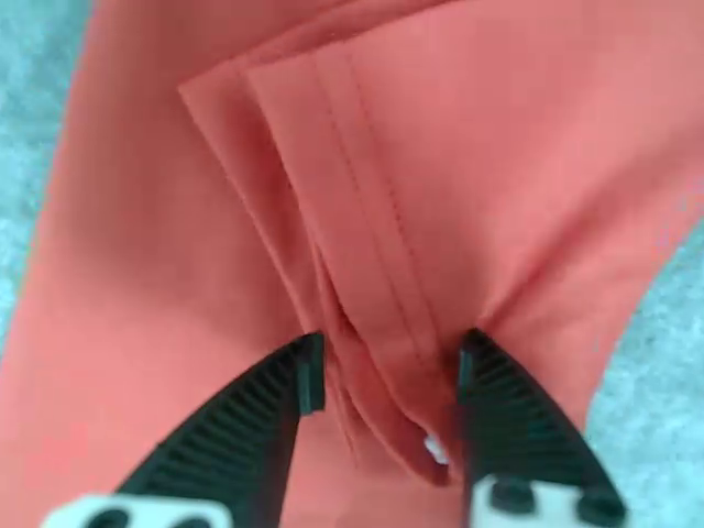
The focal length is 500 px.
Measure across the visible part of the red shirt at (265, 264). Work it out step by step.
Actual size ≈ 14.2 cm
Edges: (30, 264), (661, 264)
Size in pixels = 661 - 30 = 631 px
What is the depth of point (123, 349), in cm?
12.5
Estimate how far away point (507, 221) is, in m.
0.105
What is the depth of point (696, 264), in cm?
12.1
